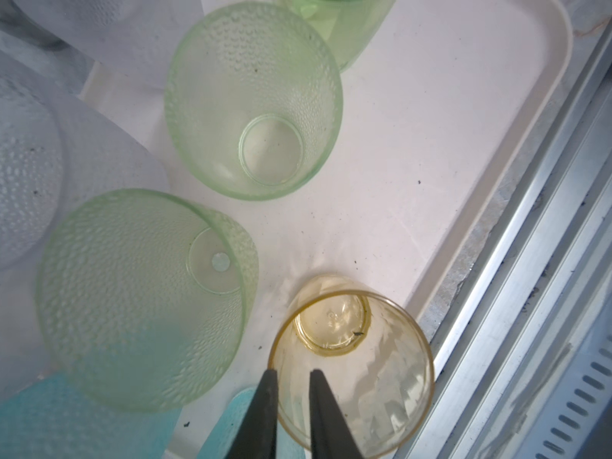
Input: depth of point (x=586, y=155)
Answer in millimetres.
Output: I'd estimate 192 mm.
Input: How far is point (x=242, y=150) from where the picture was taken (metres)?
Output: The camera is 0.183 m from point (x=242, y=150).
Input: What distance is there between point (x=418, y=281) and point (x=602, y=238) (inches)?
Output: They're about 5.3 in apart.
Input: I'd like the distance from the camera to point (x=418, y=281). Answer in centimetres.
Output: Its depth is about 19.1 cm.
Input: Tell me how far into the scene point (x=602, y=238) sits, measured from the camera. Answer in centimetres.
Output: Point (x=602, y=238) sits about 19.3 cm away.
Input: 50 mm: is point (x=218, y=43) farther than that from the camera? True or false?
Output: True
